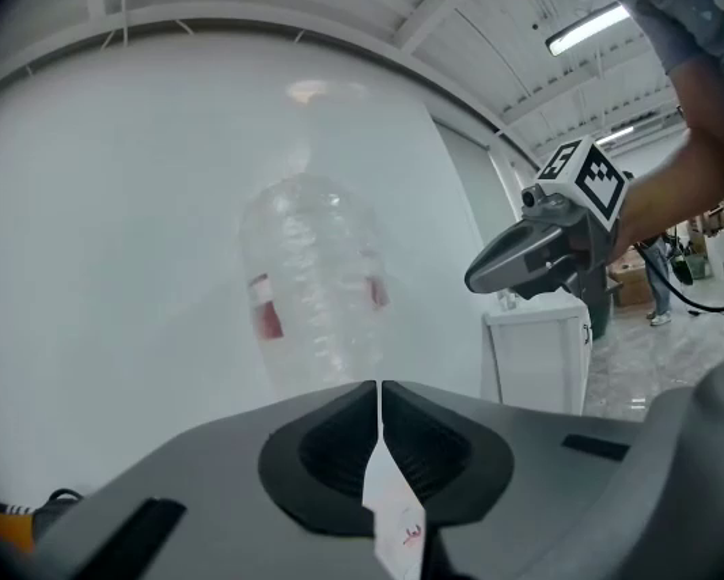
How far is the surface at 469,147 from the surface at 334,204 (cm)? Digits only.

222.2

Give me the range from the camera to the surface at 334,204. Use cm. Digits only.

33.1

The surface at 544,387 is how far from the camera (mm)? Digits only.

731

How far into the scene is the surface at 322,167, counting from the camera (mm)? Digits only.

666

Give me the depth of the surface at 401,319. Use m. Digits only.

0.708

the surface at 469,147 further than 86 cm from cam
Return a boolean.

true

